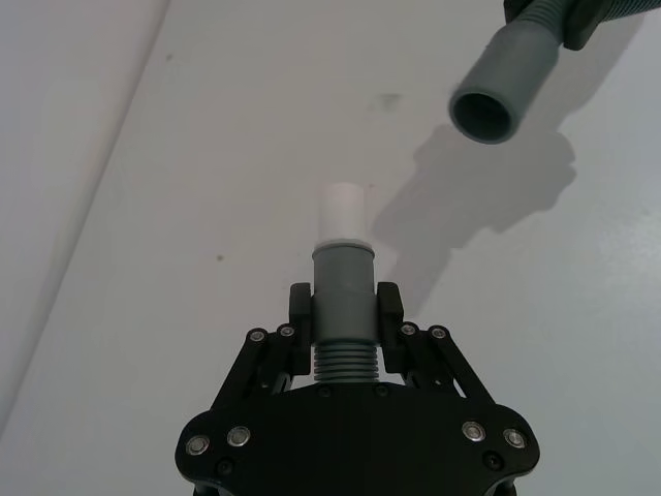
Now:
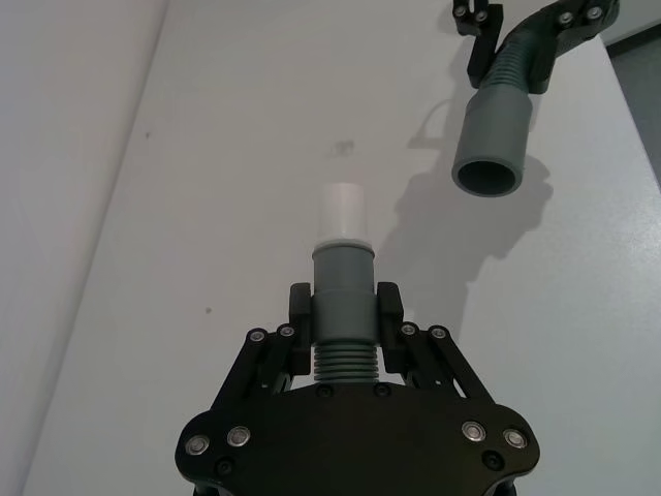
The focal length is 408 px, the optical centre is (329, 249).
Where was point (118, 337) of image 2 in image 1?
[129, 271]
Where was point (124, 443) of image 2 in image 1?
[126, 381]
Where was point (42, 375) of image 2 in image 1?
[47, 298]
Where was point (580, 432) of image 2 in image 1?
[613, 449]
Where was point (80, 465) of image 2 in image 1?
[79, 395]
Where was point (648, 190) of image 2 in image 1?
out of view
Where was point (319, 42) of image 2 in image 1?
out of view
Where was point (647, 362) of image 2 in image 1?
out of view
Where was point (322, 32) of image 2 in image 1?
out of view
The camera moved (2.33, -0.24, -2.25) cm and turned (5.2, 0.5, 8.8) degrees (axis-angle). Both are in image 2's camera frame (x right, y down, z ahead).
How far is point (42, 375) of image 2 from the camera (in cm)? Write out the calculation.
Same point in image 1: (47, 298)
Lens distortion: small
Corrected for the turn = (47, 298) rotated by (-5.2, -0.5, -8.8) degrees = (50, 381)
Disparity in x = 50 - 42 = 8 px, too small to triangulate
Estimated depth: about 37.8 cm
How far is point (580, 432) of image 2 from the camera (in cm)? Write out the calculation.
Same point in image 1: (613, 449)
Lens distortion: small
Corrected for the turn = (613, 449) rotated by (-5.2, -0.5, -8.8) degrees = (652, 447)
Disparity in x = 652 - 580 = 72 px
Pixels from centre = 652 - 329 = 323 px
Depth = (focal length * move right - pixels from centre * move ahead) / disparity = (408 * 2.33 - 323 * (-2.25)) / 72 = (950.64 - (-726.75)) / 72 = 1677.39 / 72 = 23.3 cm
